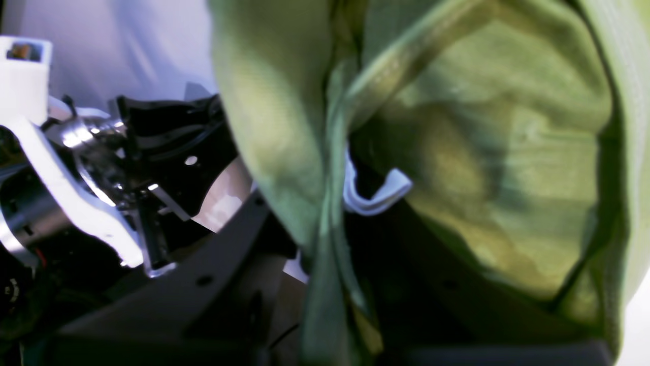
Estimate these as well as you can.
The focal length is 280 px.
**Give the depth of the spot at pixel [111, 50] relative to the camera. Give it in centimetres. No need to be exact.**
The camera is 27 cm from the spot at pixel [111, 50].

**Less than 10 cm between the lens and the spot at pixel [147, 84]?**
No

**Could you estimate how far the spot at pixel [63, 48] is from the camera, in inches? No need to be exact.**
12 in or so.

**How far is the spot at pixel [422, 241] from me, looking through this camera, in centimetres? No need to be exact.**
7 cm or so.

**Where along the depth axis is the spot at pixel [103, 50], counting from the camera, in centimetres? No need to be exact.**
About 27 cm from the camera.

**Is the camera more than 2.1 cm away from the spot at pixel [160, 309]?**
Yes

